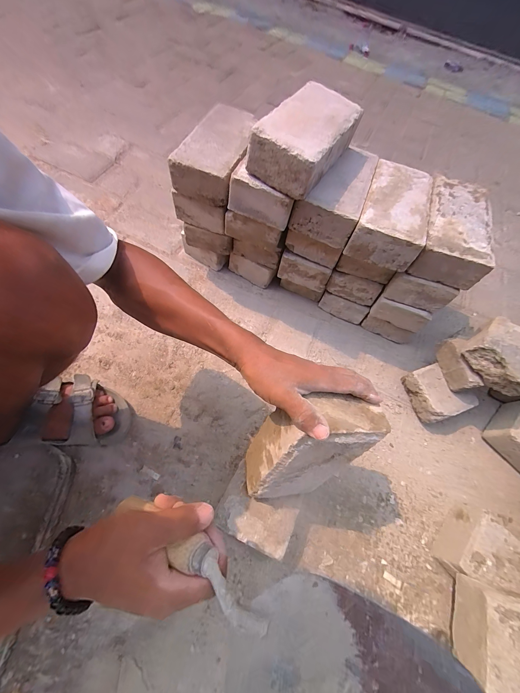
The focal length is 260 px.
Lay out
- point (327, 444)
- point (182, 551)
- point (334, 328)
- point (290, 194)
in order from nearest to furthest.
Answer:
point (182, 551), point (327, 444), point (290, 194), point (334, 328)

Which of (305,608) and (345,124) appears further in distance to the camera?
(345,124)

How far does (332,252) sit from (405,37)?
1.43 metres

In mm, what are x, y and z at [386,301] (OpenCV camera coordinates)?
(248, -88, 515)

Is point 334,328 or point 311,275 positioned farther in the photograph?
point 334,328

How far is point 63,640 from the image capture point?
1.149 feet

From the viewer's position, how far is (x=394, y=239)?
400 mm

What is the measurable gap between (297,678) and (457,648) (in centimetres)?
37.1

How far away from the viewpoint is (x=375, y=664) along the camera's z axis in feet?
0.45

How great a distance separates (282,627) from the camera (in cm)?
16.8

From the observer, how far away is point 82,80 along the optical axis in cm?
88.9

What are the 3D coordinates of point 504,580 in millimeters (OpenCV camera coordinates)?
(357, 341, 384)

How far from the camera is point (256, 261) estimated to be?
0.58 metres

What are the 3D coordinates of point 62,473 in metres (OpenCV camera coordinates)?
(-0.321, 0.206, 0.427)

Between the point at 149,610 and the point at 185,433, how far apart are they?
0.31 meters

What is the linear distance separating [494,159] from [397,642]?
142.6 cm

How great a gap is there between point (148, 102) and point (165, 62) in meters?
0.32

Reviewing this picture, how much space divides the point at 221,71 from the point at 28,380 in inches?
56.20

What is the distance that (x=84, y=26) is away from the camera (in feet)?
3.41

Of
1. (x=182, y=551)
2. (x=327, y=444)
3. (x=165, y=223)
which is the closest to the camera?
(x=182, y=551)

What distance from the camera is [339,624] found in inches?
6.32

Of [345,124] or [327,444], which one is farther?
[345,124]

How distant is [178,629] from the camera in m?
0.37
